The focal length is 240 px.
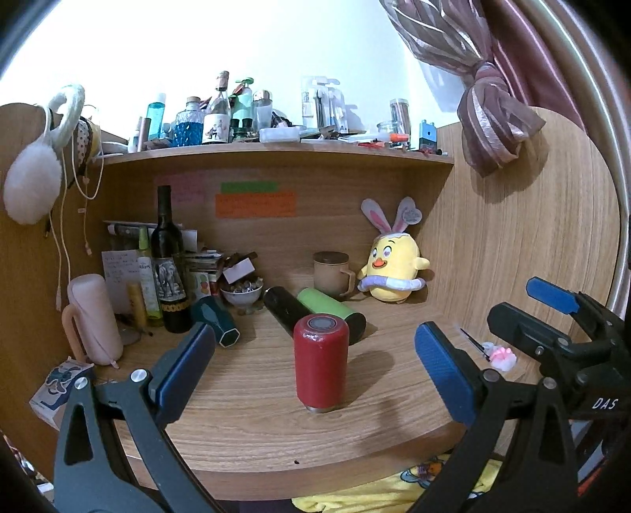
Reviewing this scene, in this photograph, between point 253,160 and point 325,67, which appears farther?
point 325,67

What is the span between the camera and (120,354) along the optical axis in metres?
0.304

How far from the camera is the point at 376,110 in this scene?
620mm

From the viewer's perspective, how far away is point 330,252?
0.648m

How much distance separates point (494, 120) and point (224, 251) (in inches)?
25.48

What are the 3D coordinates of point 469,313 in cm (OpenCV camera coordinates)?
(33.1, 12.5, 43.4)

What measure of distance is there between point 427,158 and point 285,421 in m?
0.521

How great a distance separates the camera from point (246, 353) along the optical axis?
392 mm

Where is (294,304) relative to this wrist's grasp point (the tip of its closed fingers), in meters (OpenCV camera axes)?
(-0.041, 0.060, 0.334)

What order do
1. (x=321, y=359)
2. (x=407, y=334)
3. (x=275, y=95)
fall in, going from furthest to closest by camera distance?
(x=275, y=95) → (x=407, y=334) → (x=321, y=359)

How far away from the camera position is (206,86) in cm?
49.4

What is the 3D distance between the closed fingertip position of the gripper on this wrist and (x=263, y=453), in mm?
203

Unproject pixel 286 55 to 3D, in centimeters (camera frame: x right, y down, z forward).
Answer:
(-8.3, -57.9, 51.9)

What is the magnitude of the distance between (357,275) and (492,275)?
1.273 feet

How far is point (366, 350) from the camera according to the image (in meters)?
0.408

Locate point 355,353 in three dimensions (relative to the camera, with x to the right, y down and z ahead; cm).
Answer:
(7.1, 17.2, 40.0)

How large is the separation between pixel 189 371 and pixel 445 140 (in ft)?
2.002

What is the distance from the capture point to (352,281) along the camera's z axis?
0.574m

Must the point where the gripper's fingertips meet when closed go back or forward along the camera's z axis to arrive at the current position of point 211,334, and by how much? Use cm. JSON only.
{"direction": "back", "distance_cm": 3.0}

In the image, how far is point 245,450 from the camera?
19.8cm

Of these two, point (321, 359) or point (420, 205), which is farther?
point (420, 205)

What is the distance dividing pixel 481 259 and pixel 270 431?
0.468 meters

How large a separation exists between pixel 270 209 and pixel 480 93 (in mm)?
536

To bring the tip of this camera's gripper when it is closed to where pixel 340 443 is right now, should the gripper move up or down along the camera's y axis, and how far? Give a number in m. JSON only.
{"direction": "down", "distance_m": 0.180}

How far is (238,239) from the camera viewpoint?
0.610 metres

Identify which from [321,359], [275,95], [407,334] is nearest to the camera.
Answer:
[321,359]

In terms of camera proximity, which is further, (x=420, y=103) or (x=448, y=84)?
(x=420, y=103)
